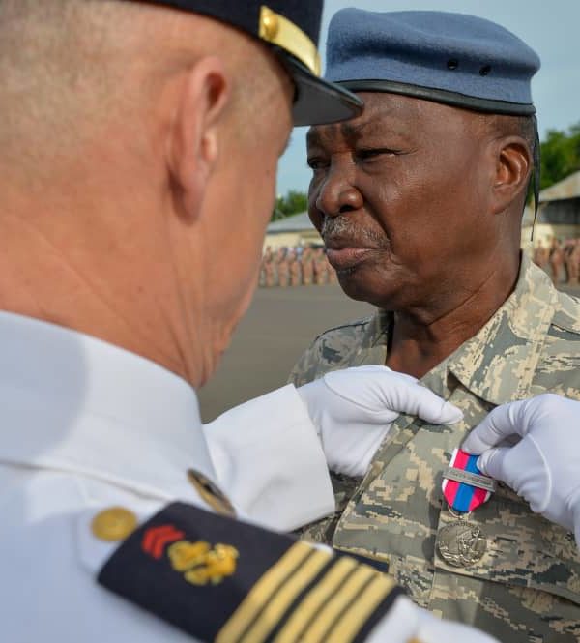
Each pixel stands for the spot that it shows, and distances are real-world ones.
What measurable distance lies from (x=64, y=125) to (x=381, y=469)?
134 cm

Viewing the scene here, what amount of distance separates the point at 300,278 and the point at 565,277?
9014mm

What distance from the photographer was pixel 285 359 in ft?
28.9

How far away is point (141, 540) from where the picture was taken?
0.70m

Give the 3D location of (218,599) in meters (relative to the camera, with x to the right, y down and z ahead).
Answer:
(-0.07, 0.27, 0.66)

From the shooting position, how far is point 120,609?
2.11ft

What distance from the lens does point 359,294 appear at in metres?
2.02

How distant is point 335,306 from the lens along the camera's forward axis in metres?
15.1

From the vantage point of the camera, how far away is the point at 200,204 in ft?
2.83

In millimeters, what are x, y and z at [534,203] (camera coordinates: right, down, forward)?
(811, -392, 2299)

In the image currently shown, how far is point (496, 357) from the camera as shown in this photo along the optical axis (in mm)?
1895

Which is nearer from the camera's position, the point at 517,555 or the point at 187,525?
the point at 187,525

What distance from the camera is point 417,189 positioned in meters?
1.89

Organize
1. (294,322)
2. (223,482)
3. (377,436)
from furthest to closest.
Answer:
(294,322) → (377,436) → (223,482)

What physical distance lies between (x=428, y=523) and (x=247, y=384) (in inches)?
227

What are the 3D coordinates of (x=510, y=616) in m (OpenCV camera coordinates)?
(0.52, 0.69, 1.62)

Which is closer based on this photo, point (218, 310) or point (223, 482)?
point (218, 310)

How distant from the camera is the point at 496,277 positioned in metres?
2.01

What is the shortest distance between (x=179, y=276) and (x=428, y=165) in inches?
46.9

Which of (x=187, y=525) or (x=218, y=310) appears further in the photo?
(x=218, y=310)

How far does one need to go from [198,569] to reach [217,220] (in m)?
0.43

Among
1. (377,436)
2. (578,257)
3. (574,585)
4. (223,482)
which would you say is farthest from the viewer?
(578,257)

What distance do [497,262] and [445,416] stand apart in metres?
0.50
